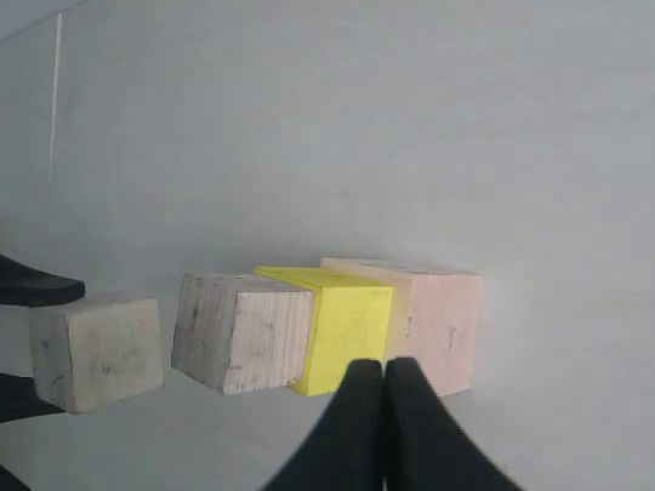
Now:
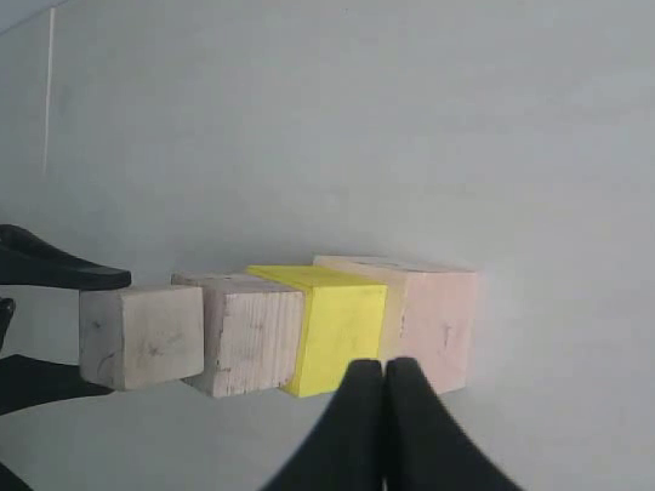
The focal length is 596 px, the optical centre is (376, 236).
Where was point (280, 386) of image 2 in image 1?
[289, 384]
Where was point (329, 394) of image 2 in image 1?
[331, 394]
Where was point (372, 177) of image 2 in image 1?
[378, 181]
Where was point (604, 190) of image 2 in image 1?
[607, 195]
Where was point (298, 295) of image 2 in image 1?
[308, 295]
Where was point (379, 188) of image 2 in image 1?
[384, 192]
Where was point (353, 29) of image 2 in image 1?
[360, 36]
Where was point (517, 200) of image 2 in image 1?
[521, 204]
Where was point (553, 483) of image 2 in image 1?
[556, 483]
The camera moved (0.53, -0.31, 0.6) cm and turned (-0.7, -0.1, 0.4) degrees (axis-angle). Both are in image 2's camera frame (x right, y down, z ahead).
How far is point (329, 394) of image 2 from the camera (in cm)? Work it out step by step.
Match in image 1: (331, 394)
Lens distortion: small
Without the rotation = (331, 394) rotated by (0.7, 0.1, -0.4) degrees = (333, 387)
Disparity in y = 387 − 394 = -7 px, too small to triangulate
Depth ≈ 50.1 cm
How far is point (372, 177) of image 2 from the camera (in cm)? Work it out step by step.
Match in image 1: (378, 181)
Lens distortion: small
Without the rotation = (378, 181) rotated by (0.7, 0.1, -0.4) degrees = (379, 174)
Disparity in x = 379 − 372 = 7 px, too small to triangulate
Depth ≈ 48.5 cm
